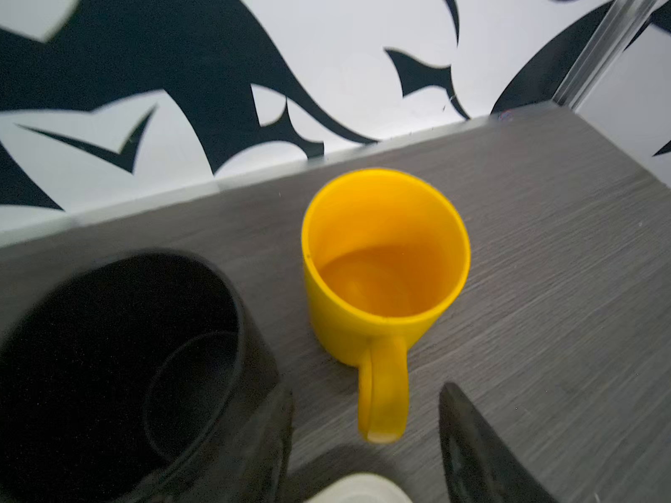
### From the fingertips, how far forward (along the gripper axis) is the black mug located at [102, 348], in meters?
0.032 m

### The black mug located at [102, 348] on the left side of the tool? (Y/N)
Y

